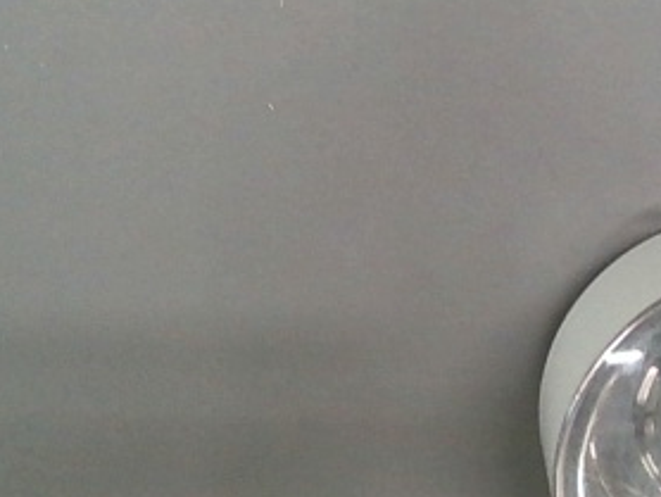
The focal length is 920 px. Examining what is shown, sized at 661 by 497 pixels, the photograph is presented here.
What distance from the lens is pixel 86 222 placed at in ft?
2.036

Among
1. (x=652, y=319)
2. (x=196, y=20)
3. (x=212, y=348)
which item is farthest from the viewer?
(x=212, y=348)

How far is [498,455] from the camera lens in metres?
0.604

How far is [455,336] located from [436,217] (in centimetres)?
7.9

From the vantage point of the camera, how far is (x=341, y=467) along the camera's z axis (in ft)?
2.051

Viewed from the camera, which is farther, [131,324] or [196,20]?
[131,324]

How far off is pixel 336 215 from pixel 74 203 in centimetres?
16.6

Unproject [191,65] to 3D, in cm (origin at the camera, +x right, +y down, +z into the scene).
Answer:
(-8.3, -11.2, 58.7)

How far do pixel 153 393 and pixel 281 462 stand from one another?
96mm

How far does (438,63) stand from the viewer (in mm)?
559

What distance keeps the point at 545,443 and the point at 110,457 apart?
0.298 m

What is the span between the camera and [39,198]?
2.044ft

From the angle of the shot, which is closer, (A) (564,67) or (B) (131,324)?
(A) (564,67)

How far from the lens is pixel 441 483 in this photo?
2.018ft

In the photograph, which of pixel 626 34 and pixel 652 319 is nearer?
pixel 652 319

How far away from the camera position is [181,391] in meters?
0.634

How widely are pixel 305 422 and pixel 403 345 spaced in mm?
85

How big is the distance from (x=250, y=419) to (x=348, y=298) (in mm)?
108

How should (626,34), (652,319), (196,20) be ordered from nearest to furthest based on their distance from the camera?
(652,319)
(626,34)
(196,20)

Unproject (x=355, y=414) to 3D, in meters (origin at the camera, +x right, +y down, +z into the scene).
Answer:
(0.018, 0.110, 0.615)

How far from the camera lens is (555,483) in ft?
1.555

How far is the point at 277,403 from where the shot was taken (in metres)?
0.624

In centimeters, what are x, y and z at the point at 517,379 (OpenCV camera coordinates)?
(12.2, 8.6, 59.0)
